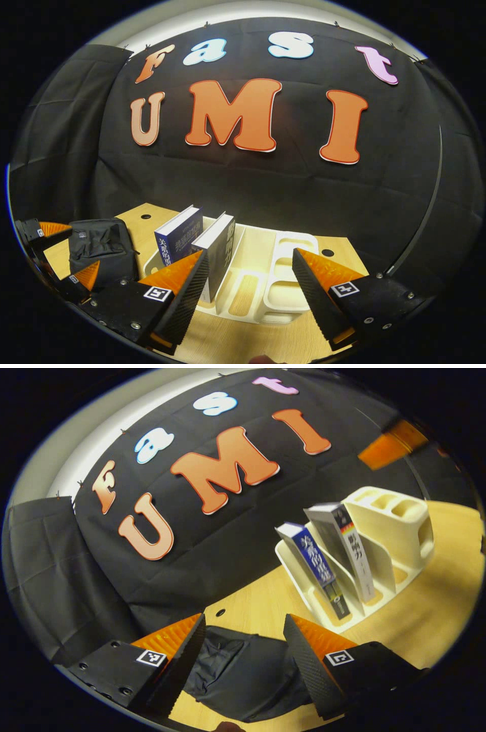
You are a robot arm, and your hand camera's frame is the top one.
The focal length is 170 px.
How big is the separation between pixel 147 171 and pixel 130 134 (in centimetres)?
27.0

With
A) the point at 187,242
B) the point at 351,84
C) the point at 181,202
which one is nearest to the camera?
the point at 187,242

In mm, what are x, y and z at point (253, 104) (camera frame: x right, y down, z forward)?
(34, -295, 492)

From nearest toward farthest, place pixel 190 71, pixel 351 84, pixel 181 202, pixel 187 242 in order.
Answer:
1. pixel 187 242
2. pixel 351 84
3. pixel 190 71
4. pixel 181 202

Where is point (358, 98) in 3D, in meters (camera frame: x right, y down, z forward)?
(0.386, -0.323, 0.373)

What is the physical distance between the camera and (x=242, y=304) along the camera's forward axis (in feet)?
0.940

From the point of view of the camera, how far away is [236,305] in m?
0.284

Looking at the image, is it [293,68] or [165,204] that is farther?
[165,204]

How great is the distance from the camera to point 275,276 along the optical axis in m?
0.244

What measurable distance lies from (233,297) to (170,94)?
865 millimetres

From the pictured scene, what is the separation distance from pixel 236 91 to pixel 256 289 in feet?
2.318

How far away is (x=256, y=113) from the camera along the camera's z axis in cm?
50.1

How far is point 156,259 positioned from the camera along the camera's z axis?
29.8 centimetres

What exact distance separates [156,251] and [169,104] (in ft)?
2.108

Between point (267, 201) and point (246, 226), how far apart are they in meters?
0.255

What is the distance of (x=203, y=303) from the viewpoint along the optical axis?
10.79 inches

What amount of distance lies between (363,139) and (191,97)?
0.660 m

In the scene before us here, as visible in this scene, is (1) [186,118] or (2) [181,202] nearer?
(1) [186,118]

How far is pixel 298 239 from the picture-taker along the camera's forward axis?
33.1 cm

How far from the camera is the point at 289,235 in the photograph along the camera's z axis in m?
0.341

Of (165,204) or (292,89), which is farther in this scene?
(165,204)

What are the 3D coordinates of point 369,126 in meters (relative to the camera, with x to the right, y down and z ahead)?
(0.428, -0.219, 0.397)

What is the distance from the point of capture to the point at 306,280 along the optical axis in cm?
9.5
